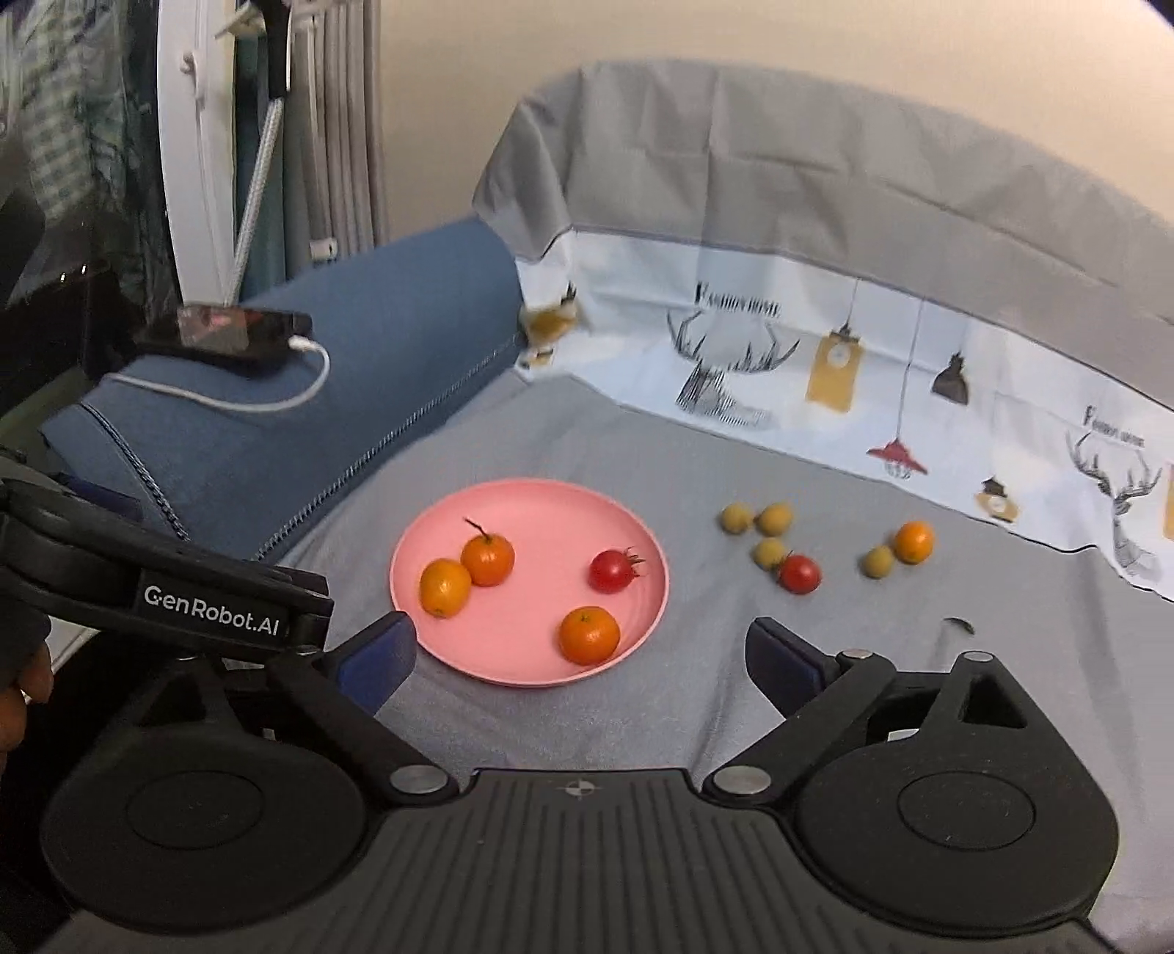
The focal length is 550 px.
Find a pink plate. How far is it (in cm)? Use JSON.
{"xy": [544, 507], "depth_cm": 45.8}
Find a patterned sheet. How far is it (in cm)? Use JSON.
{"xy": [844, 353], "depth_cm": 63.8}
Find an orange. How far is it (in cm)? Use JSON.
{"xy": [912, 541], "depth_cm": 42.9}
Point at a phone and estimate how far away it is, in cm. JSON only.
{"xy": [228, 331], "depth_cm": 34.9}
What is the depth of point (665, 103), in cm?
59.2
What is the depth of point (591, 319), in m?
0.736
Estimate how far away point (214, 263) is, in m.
0.884
